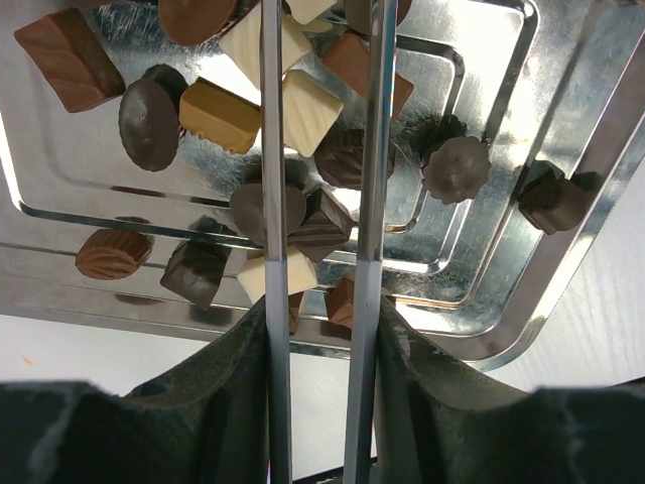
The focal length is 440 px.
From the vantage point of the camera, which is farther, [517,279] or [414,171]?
[517,279]

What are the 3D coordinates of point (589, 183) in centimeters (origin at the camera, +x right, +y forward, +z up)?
(12.3, 19.8, 2.7)

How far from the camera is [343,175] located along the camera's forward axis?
0.614 ft

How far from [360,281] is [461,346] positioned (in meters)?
0.17

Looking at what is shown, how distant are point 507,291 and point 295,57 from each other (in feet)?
0.55

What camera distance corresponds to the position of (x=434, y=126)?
0.19m

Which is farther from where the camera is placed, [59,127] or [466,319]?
[466,319]

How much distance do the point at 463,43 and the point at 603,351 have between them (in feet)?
0.69

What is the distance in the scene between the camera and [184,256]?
212 mm

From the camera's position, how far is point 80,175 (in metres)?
0.21

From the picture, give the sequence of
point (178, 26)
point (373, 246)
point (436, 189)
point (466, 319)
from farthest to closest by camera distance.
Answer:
point (466, 319), point (436, 189), point (178, 26), point (373, 246)

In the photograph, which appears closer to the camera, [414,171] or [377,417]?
[377,417]

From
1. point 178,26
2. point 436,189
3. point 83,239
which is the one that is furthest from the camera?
point 83,239

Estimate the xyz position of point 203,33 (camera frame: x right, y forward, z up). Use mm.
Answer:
(-44, 159, 76)

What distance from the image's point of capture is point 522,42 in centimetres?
17.1

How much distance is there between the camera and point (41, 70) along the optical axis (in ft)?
0.55

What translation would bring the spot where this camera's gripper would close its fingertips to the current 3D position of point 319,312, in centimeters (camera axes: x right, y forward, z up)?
(-0.2, 10.3, -2.1)

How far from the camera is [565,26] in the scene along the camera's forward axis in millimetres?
168

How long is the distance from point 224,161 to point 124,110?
0.154 feet

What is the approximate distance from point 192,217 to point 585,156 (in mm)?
188

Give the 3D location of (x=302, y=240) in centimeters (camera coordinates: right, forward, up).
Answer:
(-0.9, 20.5, 0.1)

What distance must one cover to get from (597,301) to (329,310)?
153 millimetres

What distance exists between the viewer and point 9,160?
0.20 m

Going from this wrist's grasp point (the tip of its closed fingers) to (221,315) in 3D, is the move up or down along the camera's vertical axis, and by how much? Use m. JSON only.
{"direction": "down", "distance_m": 0.023}

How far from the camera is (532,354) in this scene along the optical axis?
0.27 meters

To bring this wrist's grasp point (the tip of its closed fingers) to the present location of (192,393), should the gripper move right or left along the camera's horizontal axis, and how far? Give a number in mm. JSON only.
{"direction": "left", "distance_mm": 21}

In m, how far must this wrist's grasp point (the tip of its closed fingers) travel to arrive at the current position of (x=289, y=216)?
0.06
